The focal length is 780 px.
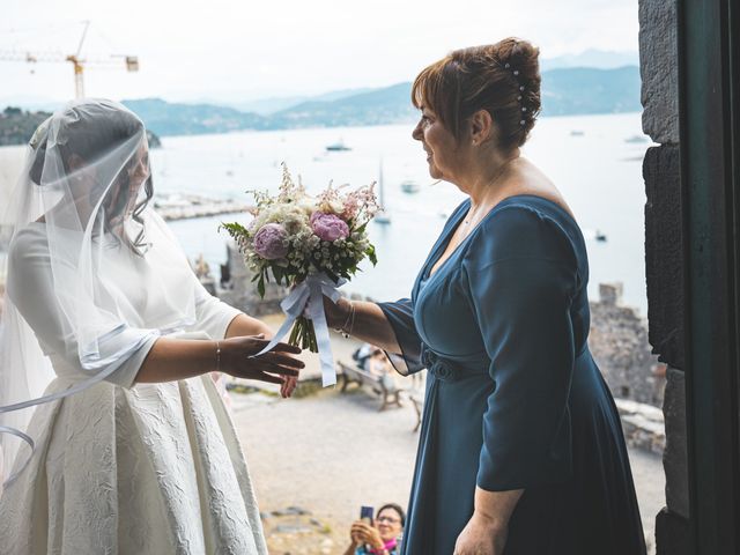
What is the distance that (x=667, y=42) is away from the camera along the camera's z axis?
1510 millimetres

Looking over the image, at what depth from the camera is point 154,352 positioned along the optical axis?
5.68ft

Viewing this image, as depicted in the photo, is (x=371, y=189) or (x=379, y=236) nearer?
(x=371, y=189)

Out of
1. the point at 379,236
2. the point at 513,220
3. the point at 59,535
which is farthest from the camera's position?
the point at 379,236

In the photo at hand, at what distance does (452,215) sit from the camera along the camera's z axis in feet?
5.73

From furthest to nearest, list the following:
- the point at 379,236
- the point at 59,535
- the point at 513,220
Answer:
1. the point at 379,236
2. the point at 59,535
3. the point at 513,220

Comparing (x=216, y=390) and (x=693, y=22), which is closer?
(x=693, y=22)

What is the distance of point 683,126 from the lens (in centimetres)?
147

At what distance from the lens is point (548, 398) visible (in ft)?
4.42

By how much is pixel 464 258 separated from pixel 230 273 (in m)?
9.28

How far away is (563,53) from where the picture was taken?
1485 cm

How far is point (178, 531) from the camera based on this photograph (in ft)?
5.73

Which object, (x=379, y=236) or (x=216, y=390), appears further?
(x=379, y=236)

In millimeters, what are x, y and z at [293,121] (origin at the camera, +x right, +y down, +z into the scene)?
(-843, -1706, 8555)

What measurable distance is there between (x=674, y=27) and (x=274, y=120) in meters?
6.73

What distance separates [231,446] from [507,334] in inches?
38.9

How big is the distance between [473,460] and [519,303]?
384 mm

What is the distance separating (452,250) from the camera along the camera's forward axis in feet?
5.23

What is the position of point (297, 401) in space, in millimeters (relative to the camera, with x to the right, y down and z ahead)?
(-1071, 1842, 11555)

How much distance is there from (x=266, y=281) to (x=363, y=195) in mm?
378

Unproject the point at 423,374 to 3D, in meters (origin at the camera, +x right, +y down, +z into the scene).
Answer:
(0.85, 1.52, 12.30)

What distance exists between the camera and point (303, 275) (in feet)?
5.96

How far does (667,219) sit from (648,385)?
13.0m
